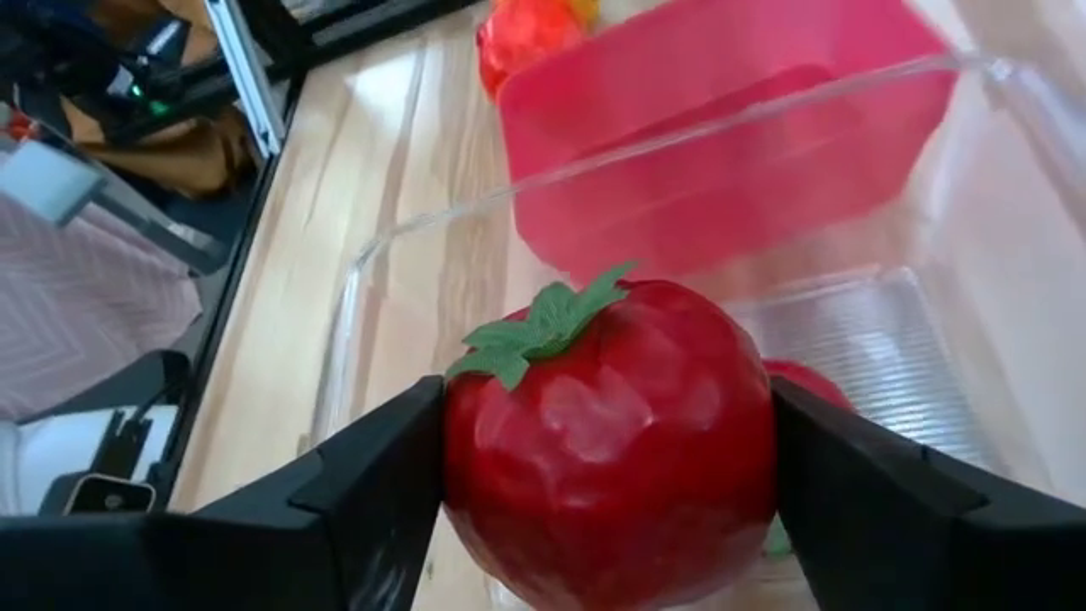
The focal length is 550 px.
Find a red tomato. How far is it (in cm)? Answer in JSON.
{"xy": [604, 431], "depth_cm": 8.3}
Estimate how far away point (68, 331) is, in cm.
181.6
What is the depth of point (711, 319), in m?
0.095
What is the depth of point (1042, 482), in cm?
19.0
